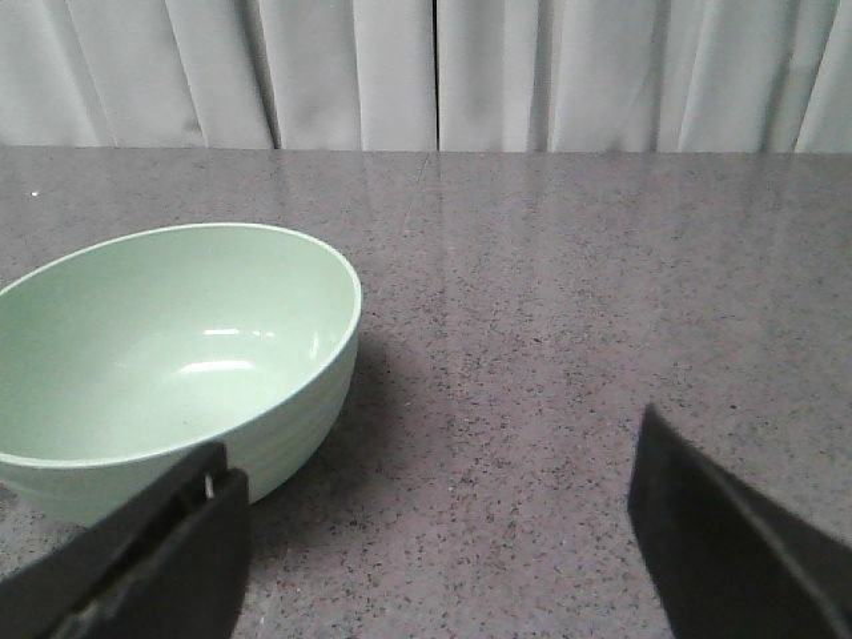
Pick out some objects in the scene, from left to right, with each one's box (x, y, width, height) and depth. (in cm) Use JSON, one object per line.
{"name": "light green bowl", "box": [0, 224, 361, 301], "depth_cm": 39.9}
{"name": "white curtain", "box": [0, 0, 852, 152], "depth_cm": 72.7}

